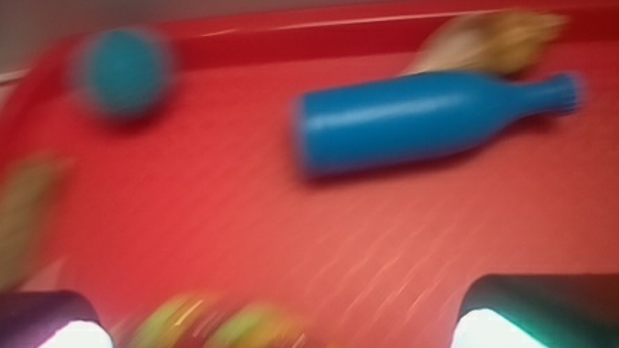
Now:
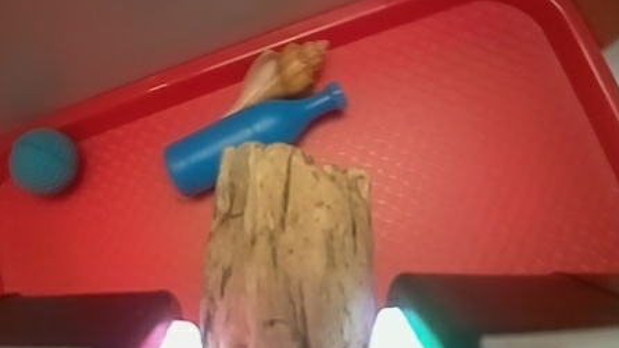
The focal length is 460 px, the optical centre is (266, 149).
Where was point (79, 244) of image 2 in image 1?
[131, 198]
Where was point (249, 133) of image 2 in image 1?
[431, 107]
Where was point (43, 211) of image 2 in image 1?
[101, 142]
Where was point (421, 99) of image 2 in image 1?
out of view
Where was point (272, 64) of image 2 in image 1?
[478, 30]
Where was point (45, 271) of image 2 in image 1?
[73, 219]
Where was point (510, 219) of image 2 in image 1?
out of view
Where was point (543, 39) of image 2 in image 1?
out of view
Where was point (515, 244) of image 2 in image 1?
out of view
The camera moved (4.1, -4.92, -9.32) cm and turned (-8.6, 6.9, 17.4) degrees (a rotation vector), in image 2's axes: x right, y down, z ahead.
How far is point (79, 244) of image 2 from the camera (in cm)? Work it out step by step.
In image 1: (131, 198)
Lens distortion: small
Corrected for the turn = (131, 198) rotated by (8.6, -6.9, -17.4) degrees = (82, 178)
Parallax in y = 178 - 244 = -66 px
Pixels from centre = 178 - 149 = 29 px
Depth = (focal length × move down - pixels from centre × move ahead) / parallax = (460 × (-4.92) - 29 × (-9.32)) / (-66) = (-2263.2 - (-270.28)) / (-66) = -1992.92 / (-66) = 30.2 cm
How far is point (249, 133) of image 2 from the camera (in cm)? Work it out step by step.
In image 1: (431, 107)
Lens distortion: small
Corrected for the turn = (431, 107) rotated by (8.6, -6.9, -17.4) degrees = (346, 0)
Parallax in y = 0 - 133 = -133 px
Pixels from centre = 0 - 149 = -149 px
Depth = (focal length × move down - pixels from centre × move ahead) / parallax = (460 × (-4.92) - (-149) × (-9.32)) / (-133) = (-2263.2 - 1388.68) / (-133) = -3651.88 / (-133) = 27.5 cm
